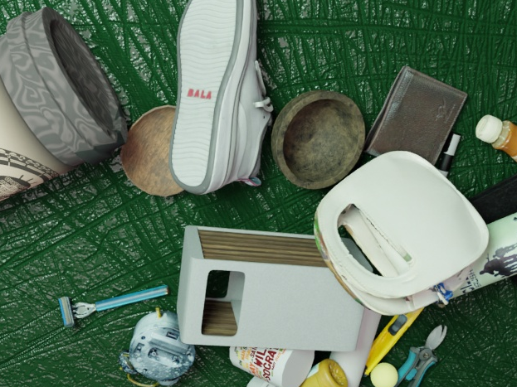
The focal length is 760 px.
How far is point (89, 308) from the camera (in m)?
1.006
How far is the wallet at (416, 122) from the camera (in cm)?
97.6
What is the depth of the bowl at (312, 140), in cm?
94.2
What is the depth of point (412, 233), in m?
0.893
